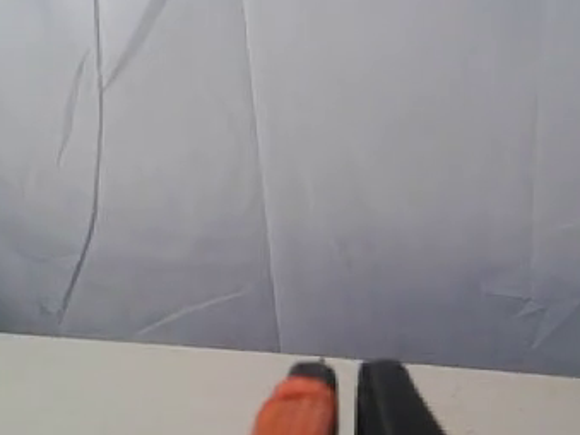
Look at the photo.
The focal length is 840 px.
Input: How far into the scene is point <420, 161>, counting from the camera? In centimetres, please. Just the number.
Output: 71.8
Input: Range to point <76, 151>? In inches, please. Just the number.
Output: 31.9
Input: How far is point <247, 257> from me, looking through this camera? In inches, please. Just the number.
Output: 31.8
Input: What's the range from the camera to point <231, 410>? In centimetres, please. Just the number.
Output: 64.5
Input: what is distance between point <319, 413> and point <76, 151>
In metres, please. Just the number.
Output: 0.743
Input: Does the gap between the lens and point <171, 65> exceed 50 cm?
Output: Yes
